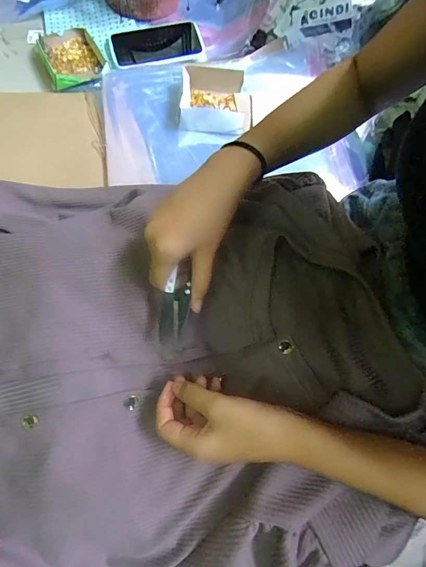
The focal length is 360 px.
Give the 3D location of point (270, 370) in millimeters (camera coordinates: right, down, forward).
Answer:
(50, 78, 324)

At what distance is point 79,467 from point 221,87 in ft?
1.913

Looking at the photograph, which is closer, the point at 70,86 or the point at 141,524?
the point at 141,524

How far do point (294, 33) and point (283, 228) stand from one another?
0.455 meters

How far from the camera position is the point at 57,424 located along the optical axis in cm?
28.6

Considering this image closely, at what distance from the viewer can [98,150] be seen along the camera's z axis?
560mm

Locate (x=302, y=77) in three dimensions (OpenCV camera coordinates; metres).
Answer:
(0.154, -0.362, 0.643)

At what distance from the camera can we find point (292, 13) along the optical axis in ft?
1.963

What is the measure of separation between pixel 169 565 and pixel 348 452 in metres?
0.188

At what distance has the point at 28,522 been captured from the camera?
27.7cm

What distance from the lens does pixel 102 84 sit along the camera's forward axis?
0.596 meters

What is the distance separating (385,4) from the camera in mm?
580

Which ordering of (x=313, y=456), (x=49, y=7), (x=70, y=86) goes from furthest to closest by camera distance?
(x=49, y=7) → (x=70, y=86) → (x=313, y=456)

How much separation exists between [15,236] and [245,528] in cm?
42.6

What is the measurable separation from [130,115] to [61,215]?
0.229 metres

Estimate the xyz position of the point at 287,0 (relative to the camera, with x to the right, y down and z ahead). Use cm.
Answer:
(11.8, -46.2, 59.6)

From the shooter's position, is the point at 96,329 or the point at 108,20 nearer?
the point at 96,329

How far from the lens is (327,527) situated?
0.285 m

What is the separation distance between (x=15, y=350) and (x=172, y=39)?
26.15 inches

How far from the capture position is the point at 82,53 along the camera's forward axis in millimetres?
640

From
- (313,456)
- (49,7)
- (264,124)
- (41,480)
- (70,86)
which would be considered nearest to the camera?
(313,456)

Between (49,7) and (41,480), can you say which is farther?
(49,7)

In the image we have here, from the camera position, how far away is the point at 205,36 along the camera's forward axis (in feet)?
2.244
